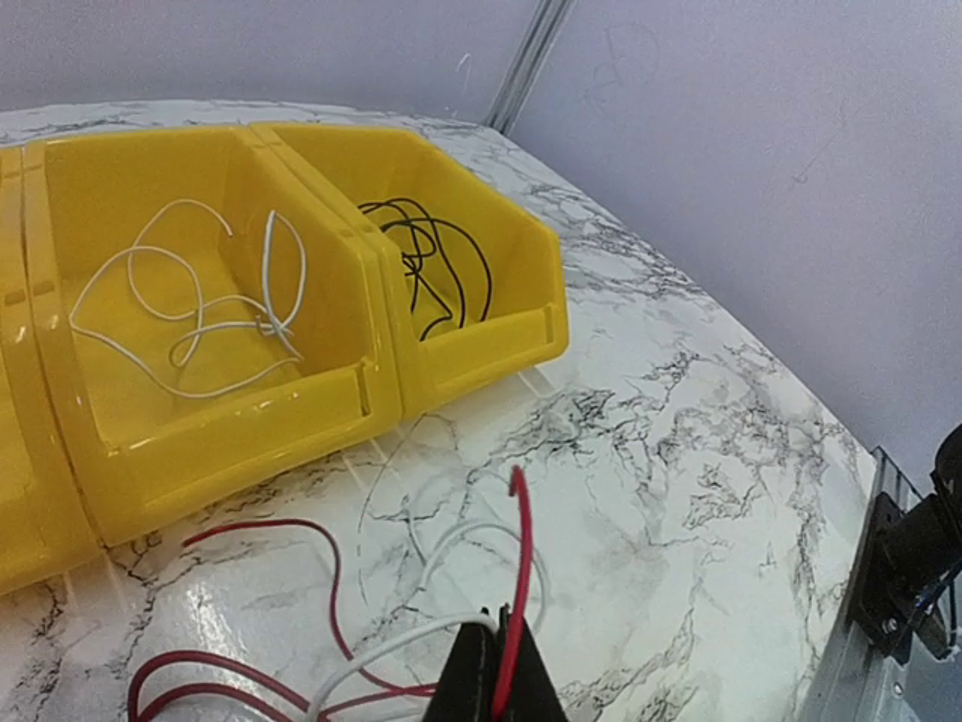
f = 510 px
Q: The yellow bin at pixel (352, 166), left or right of the fingertips, and how much?
A: Left: 8.9 cm
Q: How much does the wrist need to advance for the fingertips to be even with the yellow bin at pixel (352, 166)?
A: 25.8 cm
